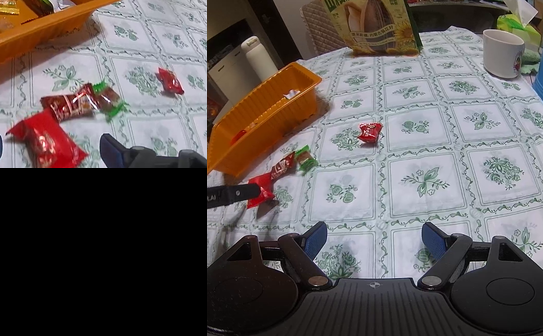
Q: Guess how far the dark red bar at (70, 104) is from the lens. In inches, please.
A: 8 inches
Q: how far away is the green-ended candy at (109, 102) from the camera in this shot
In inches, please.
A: 9 inches
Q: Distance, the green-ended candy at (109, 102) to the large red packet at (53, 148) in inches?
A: 3 inches
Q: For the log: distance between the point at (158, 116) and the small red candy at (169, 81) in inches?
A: 2 inches
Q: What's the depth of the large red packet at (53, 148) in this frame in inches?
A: 6 inches
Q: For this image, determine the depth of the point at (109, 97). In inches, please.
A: 9 inches
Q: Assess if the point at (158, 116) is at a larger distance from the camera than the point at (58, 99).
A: yes
